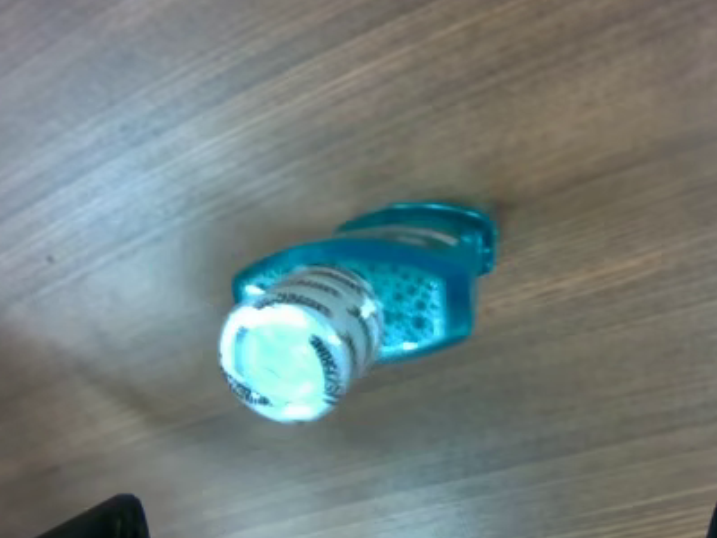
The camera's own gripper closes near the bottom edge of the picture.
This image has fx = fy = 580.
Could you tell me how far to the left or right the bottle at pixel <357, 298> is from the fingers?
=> 2.0 cm left
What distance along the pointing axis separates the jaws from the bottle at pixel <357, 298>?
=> Approx. 8.0 cm
